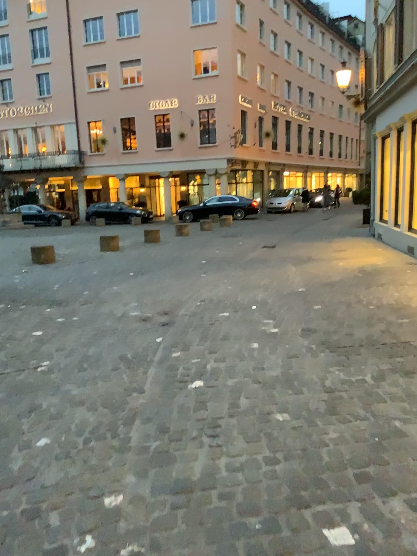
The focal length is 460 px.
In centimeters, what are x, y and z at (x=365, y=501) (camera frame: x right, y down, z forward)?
(66, 96, 193)

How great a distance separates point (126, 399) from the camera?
3.07m

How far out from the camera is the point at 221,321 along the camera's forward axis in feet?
15.9

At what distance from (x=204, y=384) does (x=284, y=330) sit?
56.0 inches

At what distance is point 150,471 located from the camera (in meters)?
2.24

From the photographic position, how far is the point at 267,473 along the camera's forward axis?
217 cm

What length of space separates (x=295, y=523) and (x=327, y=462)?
469mm

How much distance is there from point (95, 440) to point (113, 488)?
0.47 m

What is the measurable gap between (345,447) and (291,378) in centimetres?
94

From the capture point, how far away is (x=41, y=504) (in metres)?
2.04

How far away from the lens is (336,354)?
3.71 m

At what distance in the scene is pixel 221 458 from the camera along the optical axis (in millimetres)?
2312

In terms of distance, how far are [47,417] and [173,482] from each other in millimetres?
1118

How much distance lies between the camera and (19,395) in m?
3.23

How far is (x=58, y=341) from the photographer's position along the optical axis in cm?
442

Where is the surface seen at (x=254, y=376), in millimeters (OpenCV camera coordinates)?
(339, 757, 3355)

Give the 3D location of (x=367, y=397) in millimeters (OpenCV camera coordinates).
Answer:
(1007, 793, 2906)
